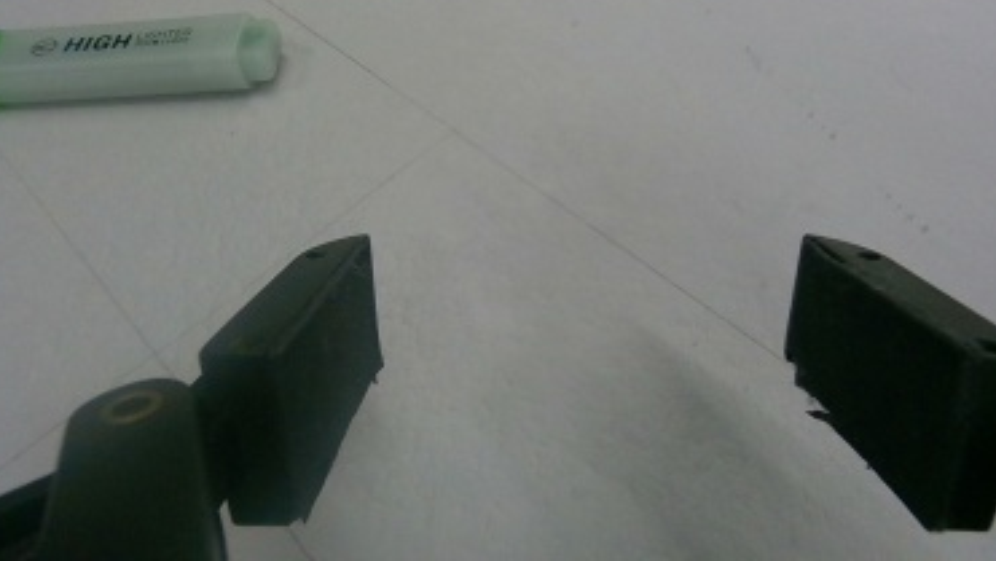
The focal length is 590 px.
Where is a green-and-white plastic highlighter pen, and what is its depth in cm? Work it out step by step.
Pixel: (124, 55)
Endpoints: (119, 26), (123, 98)
Span in the image = sqrt((123 - 119)**2 + (98 - 26)**2) = 72 px
Real span ~ 2.2 cm
Distance from the camera = focal length * real span / span in the image = 590 * 2.2 / 72 = 18.0 cm
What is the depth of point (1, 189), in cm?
15.9
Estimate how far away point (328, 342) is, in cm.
7.8
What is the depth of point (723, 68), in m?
0.184
